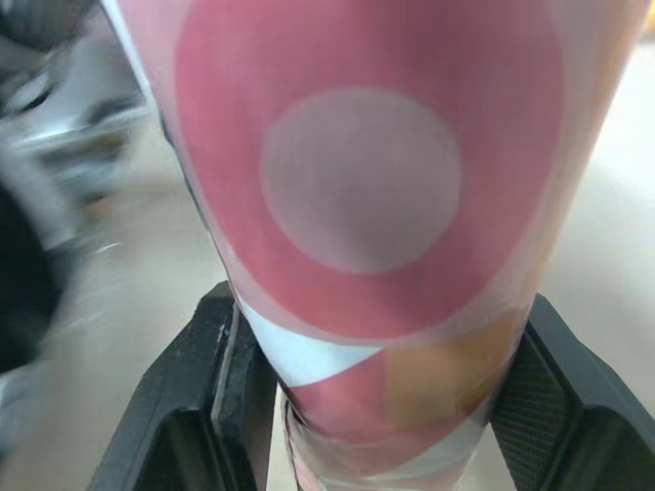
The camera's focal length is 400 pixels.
Does the point at (305, 409) lie beyond 3 cm of the camera? yep
what is distance of the point at (398, 177) to the camera 5.0 cm
What is the depth value of the point at (512, 439)? 6.7 cm
I want to know how far the point at (293, 421) is from the camera. 7.1 cm
